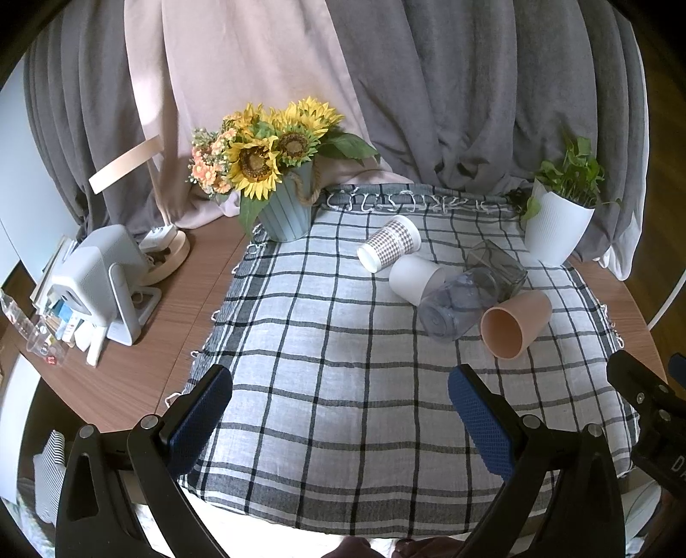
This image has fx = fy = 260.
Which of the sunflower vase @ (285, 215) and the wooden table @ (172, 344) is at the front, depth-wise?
The wooden table

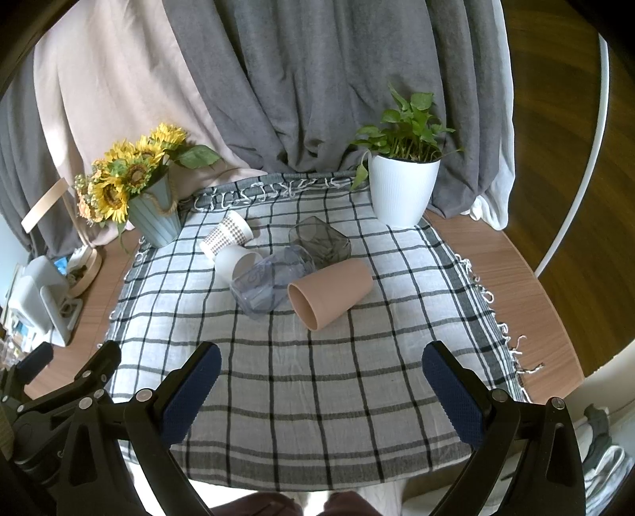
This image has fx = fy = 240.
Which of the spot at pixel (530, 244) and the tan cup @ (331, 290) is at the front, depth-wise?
The tan cup @ (331, 290)

